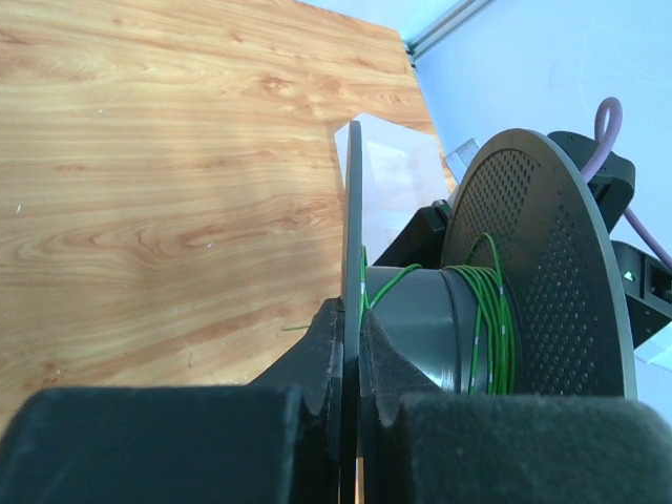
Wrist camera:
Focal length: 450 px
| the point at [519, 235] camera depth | 6.1in |
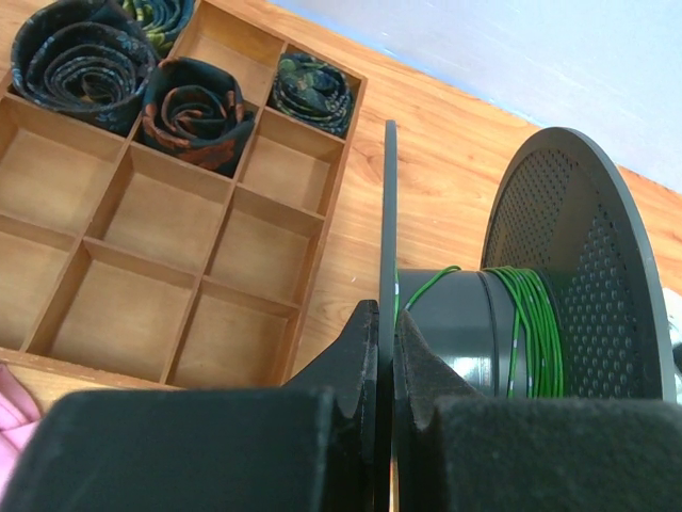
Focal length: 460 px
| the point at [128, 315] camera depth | 14.9in |
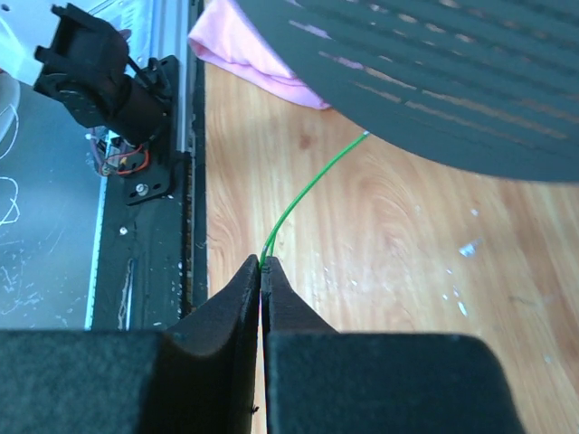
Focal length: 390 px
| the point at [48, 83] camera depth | 13.7in |
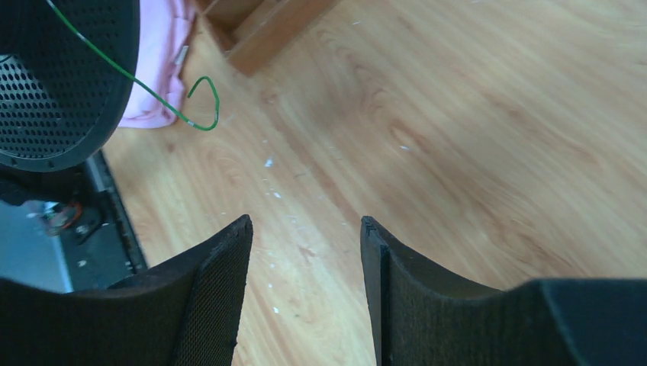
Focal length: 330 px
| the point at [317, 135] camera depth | 14.7in |
